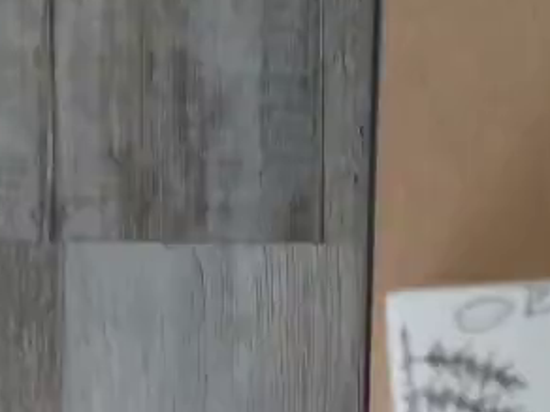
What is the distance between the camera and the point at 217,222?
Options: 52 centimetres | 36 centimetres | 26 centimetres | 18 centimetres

36 centimetres

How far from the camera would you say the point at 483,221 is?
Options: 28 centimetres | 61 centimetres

28 centimetres

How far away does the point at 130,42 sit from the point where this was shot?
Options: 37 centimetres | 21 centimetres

37 centimetres

